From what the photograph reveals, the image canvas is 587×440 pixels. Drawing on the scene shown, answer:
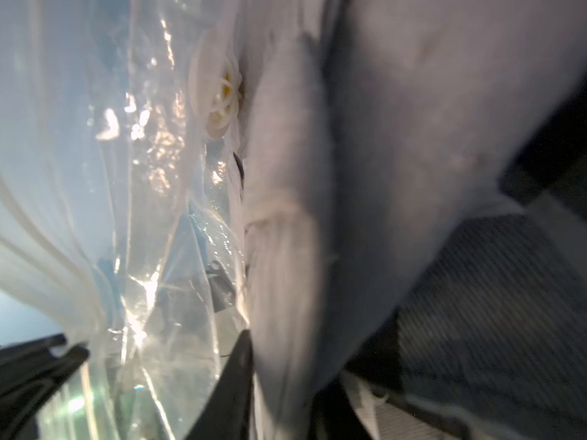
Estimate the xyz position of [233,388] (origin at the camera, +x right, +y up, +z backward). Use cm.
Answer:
(-1.7, -4.2, -6.7)

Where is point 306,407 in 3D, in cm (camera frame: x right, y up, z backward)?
(0.3, -4.8, -7.0)

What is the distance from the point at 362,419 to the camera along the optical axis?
0.12m

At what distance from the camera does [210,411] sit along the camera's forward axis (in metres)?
0.06

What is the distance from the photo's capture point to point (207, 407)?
0.06 metres

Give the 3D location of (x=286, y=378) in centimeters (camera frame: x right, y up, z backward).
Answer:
(-0.2, -4.3, -7.3)

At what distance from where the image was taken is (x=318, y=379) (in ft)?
0.23

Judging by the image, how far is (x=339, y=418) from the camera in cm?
6.1

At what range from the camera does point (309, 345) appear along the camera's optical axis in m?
0.08

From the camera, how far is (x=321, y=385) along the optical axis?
0.228ft

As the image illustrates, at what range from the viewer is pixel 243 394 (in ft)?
0.22

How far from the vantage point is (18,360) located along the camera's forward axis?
0.08 m
